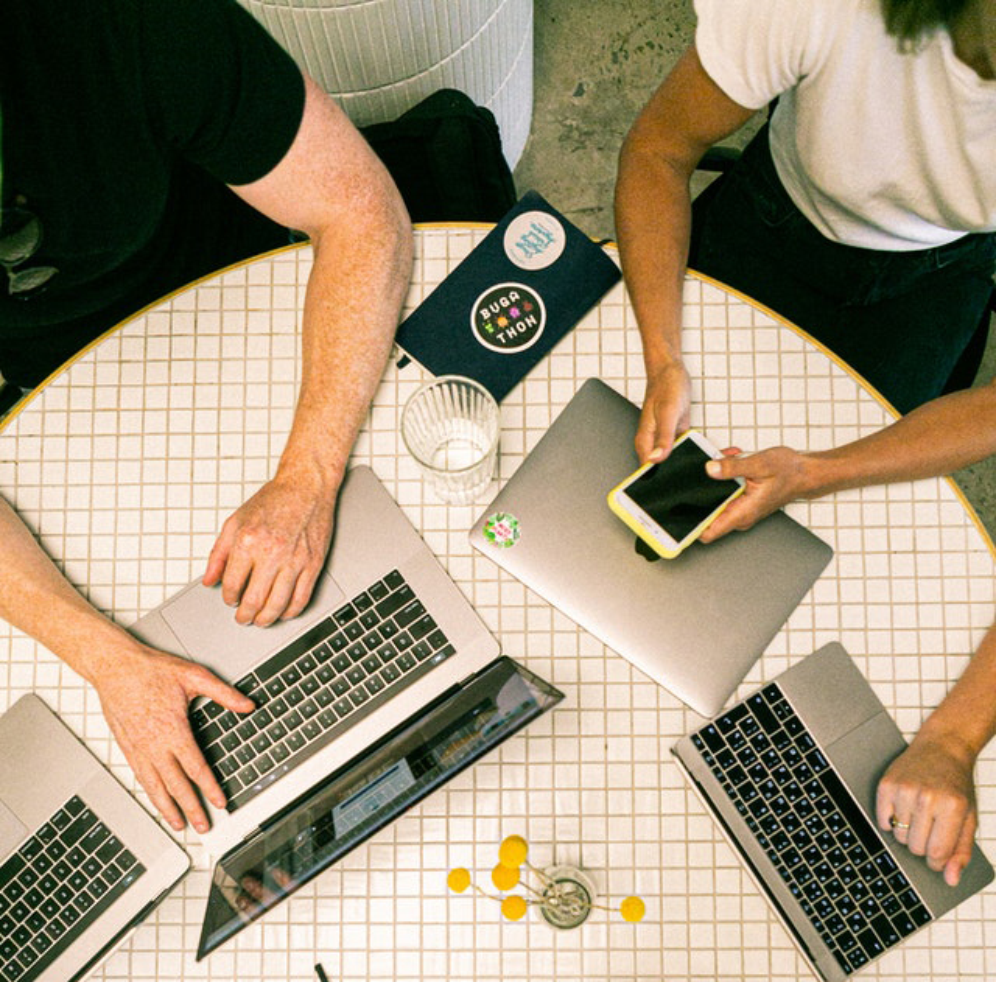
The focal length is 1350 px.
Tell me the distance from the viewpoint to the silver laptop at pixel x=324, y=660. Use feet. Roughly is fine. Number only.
4
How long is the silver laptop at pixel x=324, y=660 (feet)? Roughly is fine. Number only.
1
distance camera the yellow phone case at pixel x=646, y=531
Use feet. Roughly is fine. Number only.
4
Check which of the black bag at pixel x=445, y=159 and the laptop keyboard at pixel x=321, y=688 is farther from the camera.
black bag
